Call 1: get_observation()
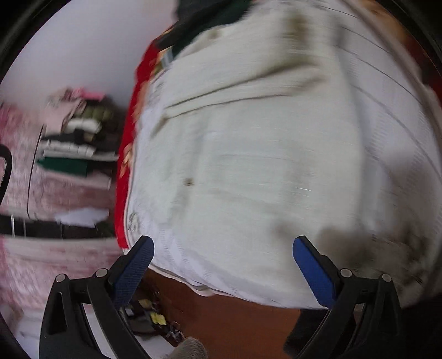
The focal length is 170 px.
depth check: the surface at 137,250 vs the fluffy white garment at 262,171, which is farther The fluffy white garment at 262,171
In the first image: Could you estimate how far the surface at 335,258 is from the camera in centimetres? ~12.8 centimetres
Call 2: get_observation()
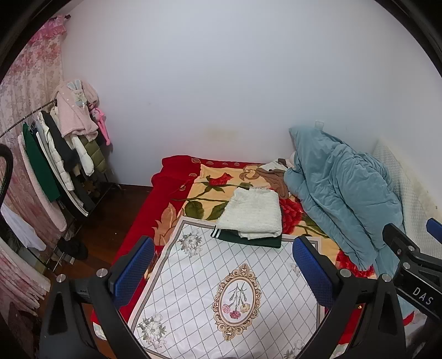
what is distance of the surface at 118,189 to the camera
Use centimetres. ~180.2 centimetres
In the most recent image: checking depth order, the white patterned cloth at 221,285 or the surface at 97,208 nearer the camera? The white patterned cloth at 221,285
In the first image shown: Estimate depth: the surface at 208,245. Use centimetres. ~25.5 centimetres
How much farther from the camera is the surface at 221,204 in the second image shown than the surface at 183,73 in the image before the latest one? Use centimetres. 70.7 centimetres
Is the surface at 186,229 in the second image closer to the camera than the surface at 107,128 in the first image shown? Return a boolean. True
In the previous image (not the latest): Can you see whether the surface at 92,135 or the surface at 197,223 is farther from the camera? The surface at 92,135
